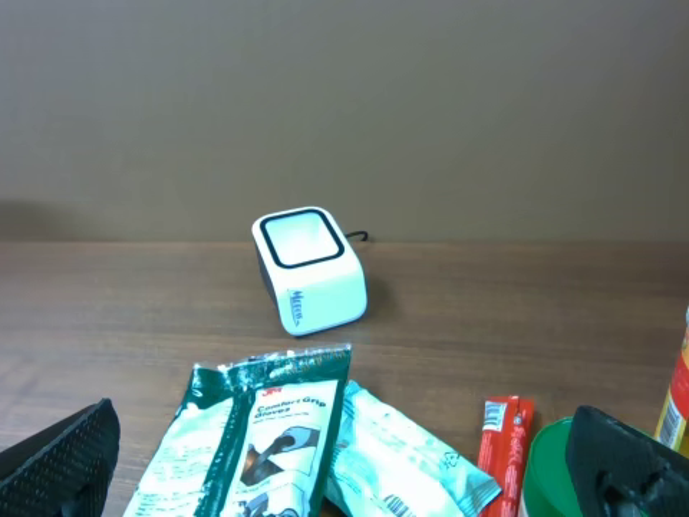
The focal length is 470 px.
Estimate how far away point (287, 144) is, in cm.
60.7
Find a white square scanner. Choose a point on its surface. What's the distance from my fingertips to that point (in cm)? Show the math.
Where the fingertips would meet: pixel (341, 428), depth ≈ 9.5 cm
White square scanner: pixel (307, 257), depth ≈ 45.5 cm
Forward = object depth - fingertip depth = 45.5 - 9.5 = 36.0 cm
Right of the fingertips ≈ -3.4 cm
Down from the fingertips ≈ -3.4 cm
Distance = √(forward² + right² + down²) = √(36.0² + (-3.4)² + (-3.4)²) = 36.3 cm
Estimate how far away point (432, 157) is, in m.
0.580
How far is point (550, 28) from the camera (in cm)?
49.6
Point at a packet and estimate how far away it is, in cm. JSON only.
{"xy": [240, 461], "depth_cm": 28.6}
